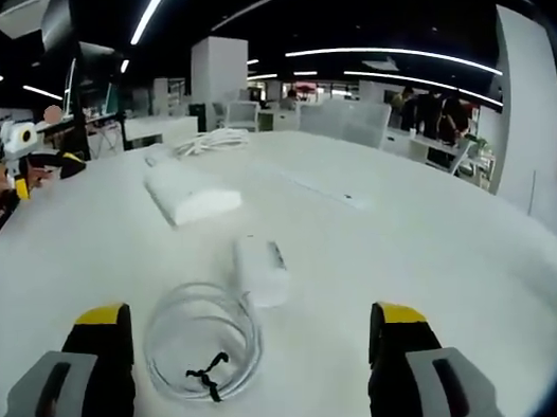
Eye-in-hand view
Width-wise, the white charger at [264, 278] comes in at 3 centimetres.
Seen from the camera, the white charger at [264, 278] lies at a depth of 14 centimetres.
